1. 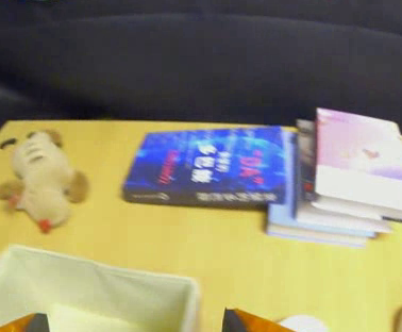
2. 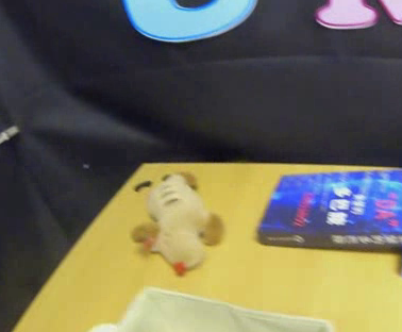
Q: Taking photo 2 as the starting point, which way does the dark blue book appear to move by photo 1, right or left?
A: Left
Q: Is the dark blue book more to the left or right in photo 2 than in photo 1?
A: Right
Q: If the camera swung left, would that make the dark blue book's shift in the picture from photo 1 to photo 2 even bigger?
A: Yes
